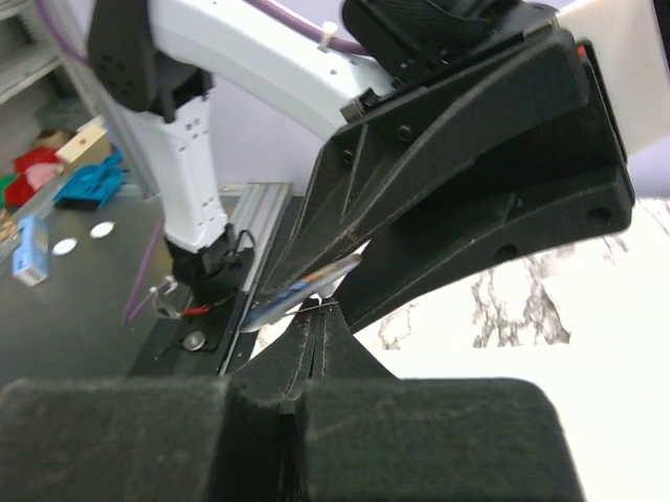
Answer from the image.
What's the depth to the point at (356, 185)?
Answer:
It's about 14.6 cm away.
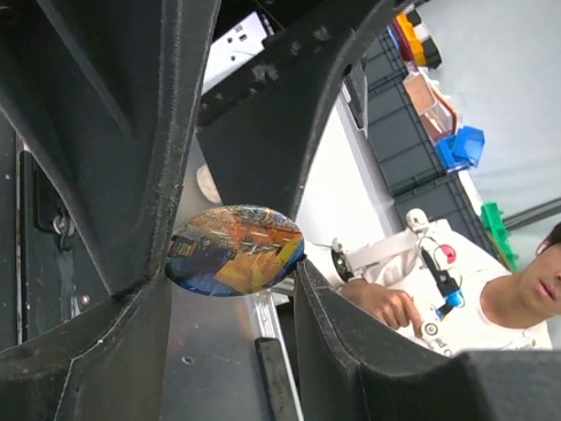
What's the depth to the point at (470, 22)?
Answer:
It's about 287.7 cm away.
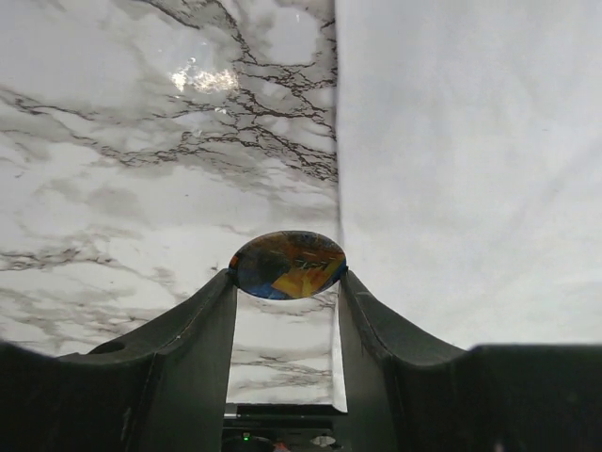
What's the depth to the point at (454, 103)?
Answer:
It's about 15.7 cm away.
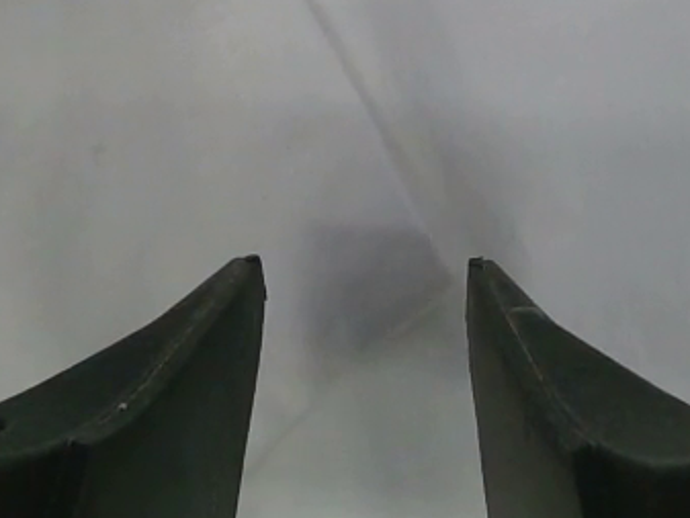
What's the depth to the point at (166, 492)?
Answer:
It's about 9.4 cm away.
